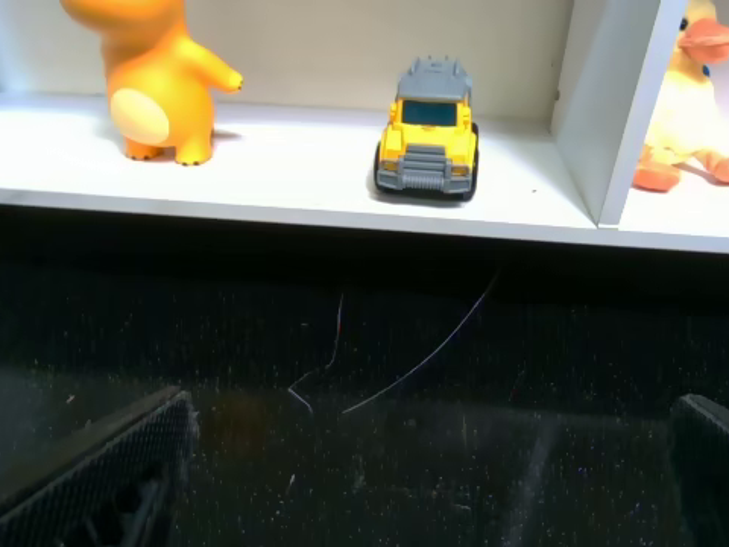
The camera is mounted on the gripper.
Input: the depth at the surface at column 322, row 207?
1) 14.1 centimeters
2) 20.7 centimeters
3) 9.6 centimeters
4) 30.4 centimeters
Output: 4)
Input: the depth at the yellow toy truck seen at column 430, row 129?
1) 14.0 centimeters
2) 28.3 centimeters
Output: 2)
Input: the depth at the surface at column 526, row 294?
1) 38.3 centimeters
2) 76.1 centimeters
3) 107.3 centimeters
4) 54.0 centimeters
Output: 1)
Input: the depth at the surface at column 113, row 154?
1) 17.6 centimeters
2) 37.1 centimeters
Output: 2)
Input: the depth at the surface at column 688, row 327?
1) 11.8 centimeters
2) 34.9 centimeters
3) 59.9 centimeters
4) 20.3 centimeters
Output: 2)
